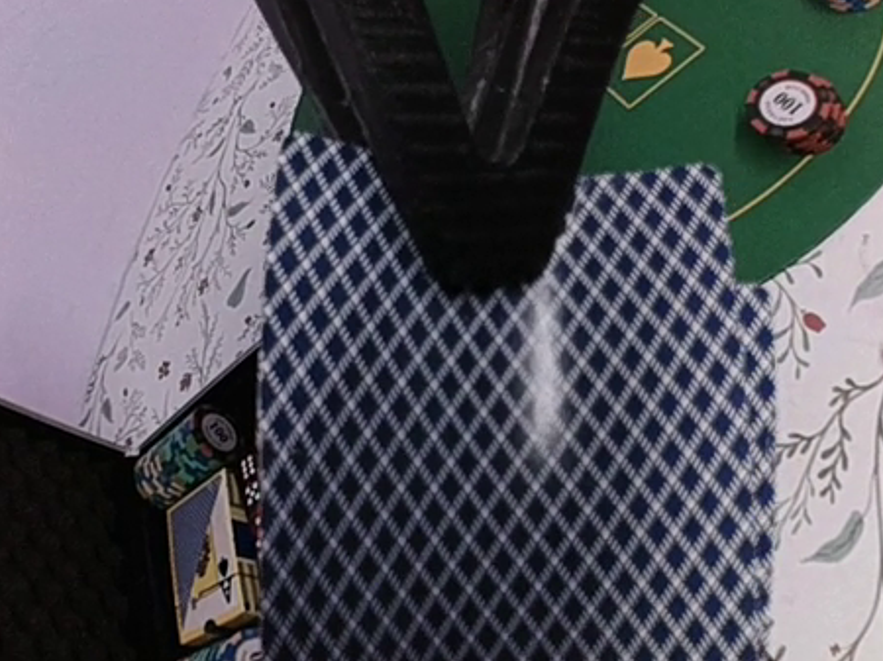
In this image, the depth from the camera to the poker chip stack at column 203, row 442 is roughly 14.2 inches.
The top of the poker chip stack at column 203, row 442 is 1.8 inches above the tabletop.
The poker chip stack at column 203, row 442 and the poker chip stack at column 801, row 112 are 14.4 inches apart.
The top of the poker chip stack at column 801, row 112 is 0.9 inches above the tabletop.
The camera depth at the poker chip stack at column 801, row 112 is 10.7 inches.
